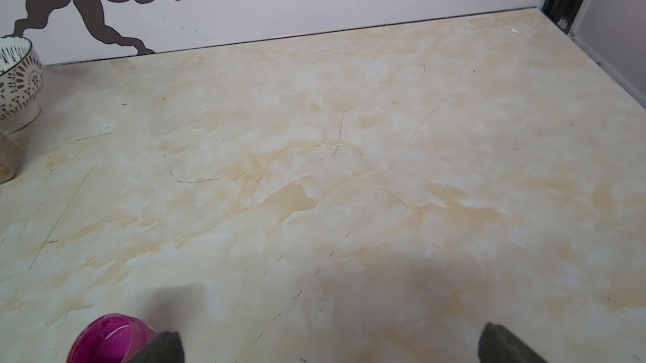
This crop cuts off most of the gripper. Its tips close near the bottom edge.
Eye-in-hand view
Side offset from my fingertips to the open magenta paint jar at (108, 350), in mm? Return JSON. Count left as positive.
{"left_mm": 111}
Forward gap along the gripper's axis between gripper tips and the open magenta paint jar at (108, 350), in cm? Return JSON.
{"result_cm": 3.7}
